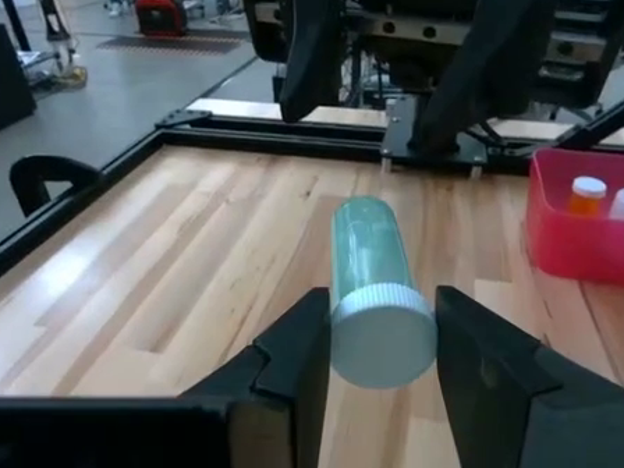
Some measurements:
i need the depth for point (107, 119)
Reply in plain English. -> In camera coordinates, point (107, 119) has a depth of 309.2 centimeters.
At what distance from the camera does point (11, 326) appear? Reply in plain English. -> The estimated depth of point (11, 326) from the camera is 37.0 centimeters.
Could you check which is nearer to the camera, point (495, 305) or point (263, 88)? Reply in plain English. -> Looking at point (495, 305) and point (263, 88), the camera sits closer to point (495, 305).
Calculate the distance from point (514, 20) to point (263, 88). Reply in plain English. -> Point (514, 20) and point (263, 88) are 335.7 centimeters apart.
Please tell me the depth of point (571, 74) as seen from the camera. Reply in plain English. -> The estimated depth of point (571, 74) from the camera is 20.9 centimeters.
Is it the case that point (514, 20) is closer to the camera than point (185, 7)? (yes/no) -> yes
